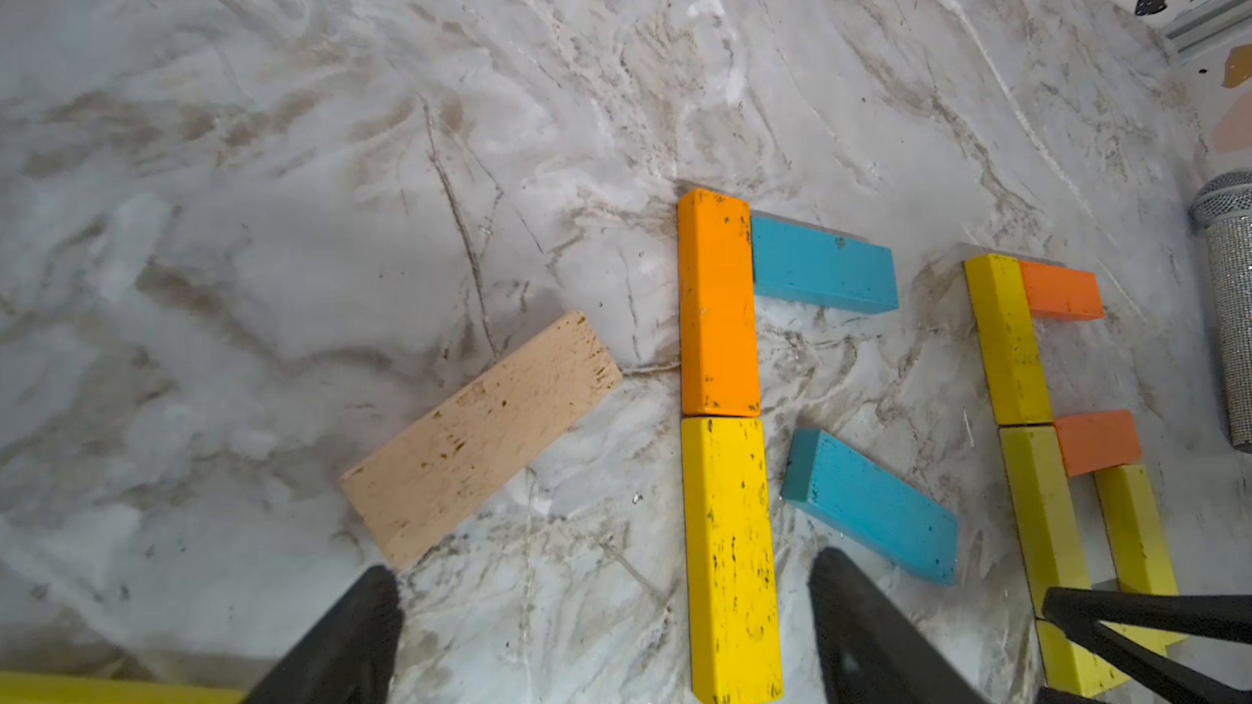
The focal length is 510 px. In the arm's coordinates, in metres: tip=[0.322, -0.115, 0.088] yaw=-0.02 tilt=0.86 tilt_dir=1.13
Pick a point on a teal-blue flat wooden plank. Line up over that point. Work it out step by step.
Teal-blue flat wooden plank: pixel (822, 264)
Going straight down, the gripper lands at: (484, 536)
Gap right in the image: about 0.146 m
Gap up in the image: about 0.101 m
Image right, in the arm's axes = (cos(yaw), sin(yaw)) = (cos(-0.02), sin(-0.02)) = (1.000, -0.020)
Image up, in the arm's axes = (-sin(yaw), cos(yaw)) = (0.020, 1.000)
Move = gap right * image right + gap up * image up = 0.146 * (1.000, -0.020) + 0.101 * (0.020, 1.000) = (0.148, 0.098) m
Target = tip + move = (0.322, -0.115) + (0.148, 0.098) = (0.470, -0.017) m
Distance to move = sqrt(0.148^2 + 0.098^2) = 0.178 m
Lined up to begin with (within 0.02 m)? 0.178 >= 0.02, so no
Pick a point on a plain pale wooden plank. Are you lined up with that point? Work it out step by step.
Plain pale wooden plank: pixel (483, 441)
Going straight down, the gripper lands at: (484, 536)
Gap right in the image: about -0.006 m
Gap up in the image: about 0.027 m
Image right, in the arm's axes = (cos(yaw), sin(yaw)) = (cos(-0.02), sin(-0.02)) = (1.000, -0.020)
Image up, in the arm's axes = (-sin(yaw), cos(yaw)) = (0.020, 1.000)
Move = gap right * image right + gap up * image up = -0.006 * (1.000, -0.020) + 0.027 * (0.020, 1.000) = (-0.005, 0.027) m
Target = tip + move = (0.322, -0.115) + (-0.005, 0.027) = (0.317, -0.088) m
Distance to move = sqrt((-0.005)^2 + 0.027^2) = 0.027 m
Lined up (within 0.02 m)? 0.027 >= 0.02, so no
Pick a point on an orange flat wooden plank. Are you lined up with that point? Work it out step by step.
Orange flat wooden plank: pixel (717, 300)
Going straight down, the gripper lands at: (484, 536)
Gap right in the image: about 0.085 m
Gap up in the image: about 0.079 m
Image right, in the arm's axes = (cos(yaw), sin(yaw)) = (cos(-0.02), sin(-0.02)) = (1.000, -0.020)
Image up, in the arm's axes = (-sin(yaw), cos(yaw)) = (0.020, 1.000)
Move = gap right * image right + gap up * image up = 0.085 * (1.000, -0.020) + 0.079 * (0.020, 1.000) = (0.087, 0.077) m
Target = tip + move = (0.322, -0.115) + (0.087, 0.077) = (0.409, -0.038) m
Distance to move = sqrt(0.087^2 + 0.077^2) = 0.116 m
Lined up (within 0.02 m)? 0.116 >= 0.02, so no
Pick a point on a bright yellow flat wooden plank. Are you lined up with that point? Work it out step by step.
Bright yellow flat wooden plank: pixel (731, 561)
Going straight down, the gripper lands at: (484, 536)
Gap right in the image: about 0.084 m
Gap up in the image: about -0.011 m
Image right, in the arm's axes = (cos(yaw), sin(yaw)) = (cos(-0.02), sin(-0.02)) = (1.000, -0.020)
Image up, in the arm's axes = (-sin(yaw), cos(yaw)) = (0.020, 1.000)
Move = gap right * image right + gap up * image up = 0.084 * (1.000, -0.020) + (-0.011) * (0.020, 1.000) = (0.084, -0.013) m
Target = tip + move = (0.322, -0.115) + (0.084, -0.013) = (0.406, -0.128) m
Distance to move = sqrt(0.084^2 + (-0.013)^2) = 0.085 m
Lined up (within 0.02 m)? 0.085 >= 0.02, so no
